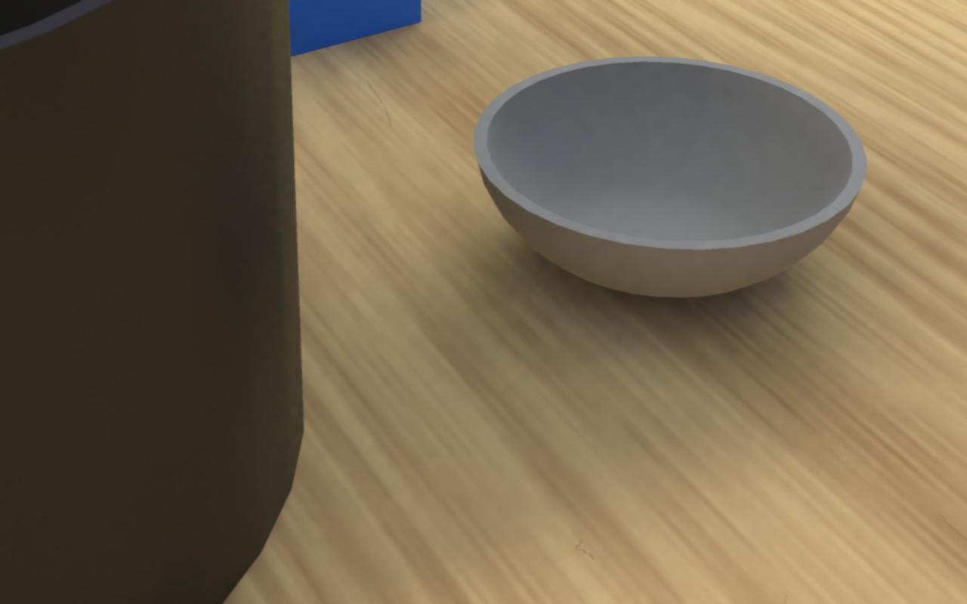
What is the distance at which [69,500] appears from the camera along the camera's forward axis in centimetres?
21.3

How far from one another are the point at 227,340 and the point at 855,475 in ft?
0.41

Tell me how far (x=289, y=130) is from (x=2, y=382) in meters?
0.08

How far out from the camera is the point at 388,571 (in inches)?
10.46

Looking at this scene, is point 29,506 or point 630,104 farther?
point 630,104

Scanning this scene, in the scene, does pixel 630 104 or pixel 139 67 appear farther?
pixel 630 104

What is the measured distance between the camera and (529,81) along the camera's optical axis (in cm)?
36.0

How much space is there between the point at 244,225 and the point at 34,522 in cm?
5.4

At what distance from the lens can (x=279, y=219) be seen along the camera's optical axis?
24.8cm

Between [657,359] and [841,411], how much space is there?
0.128 ft

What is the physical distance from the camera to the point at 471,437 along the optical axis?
0.29m

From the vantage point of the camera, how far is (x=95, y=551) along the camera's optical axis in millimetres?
222

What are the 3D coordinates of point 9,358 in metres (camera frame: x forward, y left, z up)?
(0.193, 0.060, -0.007)

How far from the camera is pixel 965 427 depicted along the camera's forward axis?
300 millimetres

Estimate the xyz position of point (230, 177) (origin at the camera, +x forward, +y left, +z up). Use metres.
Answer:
(0.222, 0.037, 0.018)

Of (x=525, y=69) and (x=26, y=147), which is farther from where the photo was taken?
(x=525, y=69)

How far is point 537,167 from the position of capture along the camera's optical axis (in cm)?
36.0
